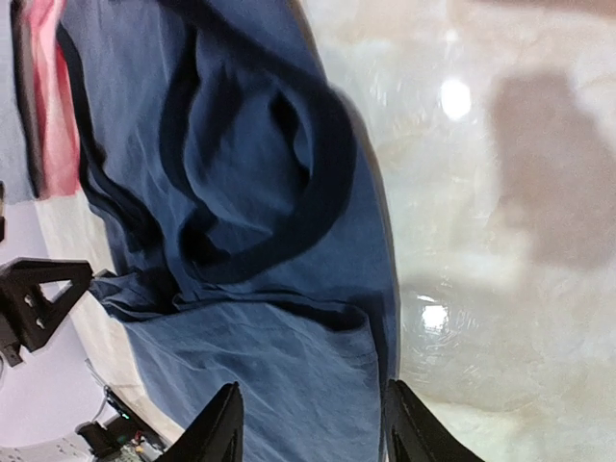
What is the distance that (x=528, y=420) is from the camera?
0.123 meters

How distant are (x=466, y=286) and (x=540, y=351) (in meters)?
0.049

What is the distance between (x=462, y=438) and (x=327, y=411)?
0.082 metres

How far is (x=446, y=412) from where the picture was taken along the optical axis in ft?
0.489

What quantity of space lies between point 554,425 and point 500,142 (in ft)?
0.479

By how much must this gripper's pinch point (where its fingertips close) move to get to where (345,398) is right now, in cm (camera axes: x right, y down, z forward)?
(1.8, 3.9, 6.9)

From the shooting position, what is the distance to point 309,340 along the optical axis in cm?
15.8

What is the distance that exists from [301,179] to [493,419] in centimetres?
15.6

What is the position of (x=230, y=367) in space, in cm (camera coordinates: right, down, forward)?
(-5.4, 9.3, 20.5)

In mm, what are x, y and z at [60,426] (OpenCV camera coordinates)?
(-636, 502, 562)

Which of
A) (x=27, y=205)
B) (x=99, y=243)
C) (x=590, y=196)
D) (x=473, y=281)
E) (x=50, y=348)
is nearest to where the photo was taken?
(x=590, y=196)

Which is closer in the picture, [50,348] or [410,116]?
[410,116]

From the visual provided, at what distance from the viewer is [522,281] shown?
0.366ft

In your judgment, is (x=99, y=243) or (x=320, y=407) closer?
(x=320, y=407)

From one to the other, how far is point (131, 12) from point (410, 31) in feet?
0.666

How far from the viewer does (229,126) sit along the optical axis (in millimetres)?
132

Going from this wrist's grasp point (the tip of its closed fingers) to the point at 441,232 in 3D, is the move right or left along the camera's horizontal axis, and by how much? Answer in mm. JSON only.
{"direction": "right", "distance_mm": 51}

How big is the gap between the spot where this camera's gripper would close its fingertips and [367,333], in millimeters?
54

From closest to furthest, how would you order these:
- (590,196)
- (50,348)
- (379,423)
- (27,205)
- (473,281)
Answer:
1. (590,196)
2. (473,281)
3. (379,423)
4. (27,205)
5. (50,348)

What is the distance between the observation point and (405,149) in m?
0.122

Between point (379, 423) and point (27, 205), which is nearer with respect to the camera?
point (379, 423)

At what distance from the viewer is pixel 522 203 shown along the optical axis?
0.341ft

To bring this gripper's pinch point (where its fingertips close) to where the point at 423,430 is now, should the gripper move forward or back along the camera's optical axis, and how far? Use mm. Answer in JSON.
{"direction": "back", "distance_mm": 30}

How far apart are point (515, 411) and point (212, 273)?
0.179m

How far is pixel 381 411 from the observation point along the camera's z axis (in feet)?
0.504

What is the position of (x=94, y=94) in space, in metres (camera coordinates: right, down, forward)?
(-0.184, -0.116, 0.223)

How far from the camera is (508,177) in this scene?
0.104m
